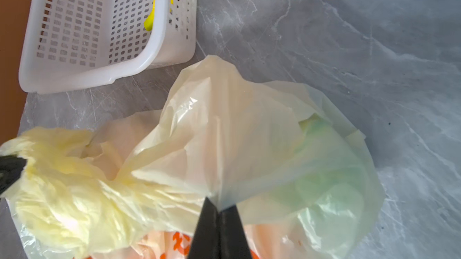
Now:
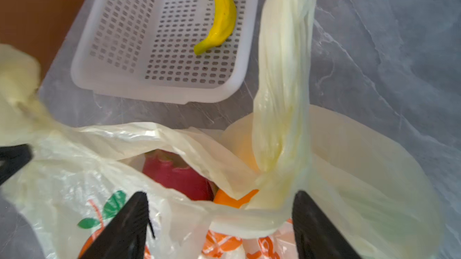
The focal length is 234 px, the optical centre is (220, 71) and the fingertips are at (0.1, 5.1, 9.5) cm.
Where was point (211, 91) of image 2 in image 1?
[134, 61]
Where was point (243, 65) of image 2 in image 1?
[161, 23]
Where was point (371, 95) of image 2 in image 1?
[334, 24]
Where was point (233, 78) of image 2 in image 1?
[152, 41]
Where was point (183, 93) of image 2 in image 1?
[108, 72]
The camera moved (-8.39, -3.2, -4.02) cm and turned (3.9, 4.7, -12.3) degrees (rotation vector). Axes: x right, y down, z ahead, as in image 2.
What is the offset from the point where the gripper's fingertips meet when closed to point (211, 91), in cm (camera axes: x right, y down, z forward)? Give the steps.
Same point in image 1: (134, 61)
Lens distortion: small
Without the rotation = (134, 61) rotated by (-3.9, -4.7, 12.3) degrees = (115, 56)
Disparity in x = 115 − 211 = -96 px
Pixels from centre = 115 − 220 = -105 px
Depth = (focal length × move right − pixels from centre × move ahead) ÷ disparity = (234 × (-8.39) − (-105) × (-4.02)) ÷ (-96) = (-1963.26 − 422.1) ÷ (-96) = -2385.36 ÷ (-96) = 24.8 cm
Right of the camera ≈ -1.0 cm
Down from the camera ≈ 1.9 cm
Offset = (right, down, depth) − fingertips = (-1.0, 1.9, 24.8) − (0.1, 5.1, 9.5) = (-1.1, -3.2, 15.3) cm
Between the fingers? no
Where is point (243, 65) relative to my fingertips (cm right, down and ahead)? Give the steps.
Same point in image 1: (161, 23)
Lens distortion: small
Without the rotation = (161, 23) rotated by (-3.9, -4.7, 12.3) degrees = (151, 25)
Disparity in x = 151 − 243 = -92 px
Pixels from centre = 151 − 220 = -69 px
Depth = (focal length × move right − pixels from centre × move ahead) ÷ disparity = (234 × (-8.39) − (-69) × (-4.02)) ÷ (-92) = (-1963.26 − 277.38) ÷ (-92) = -2240.64 ÷ (-92) = 24.4 cm
Right of the camera = (x − centre x) × depth ÷ focal length = (243 − 220) × 24.4 ÷ 234 = 2.4 cm
Down from the camera = (y − centre y) × depth ÷ focal length = (65 − 71) × 24.4 ÷ 234 = -0.6 cm
Offset = (right, down, depth) − fingertips = (2.4, -0.6, 24.4) − (0.1, 5.1, 9.5) = (2.3, -5.7, 14.9) cm
Between the fingers? no
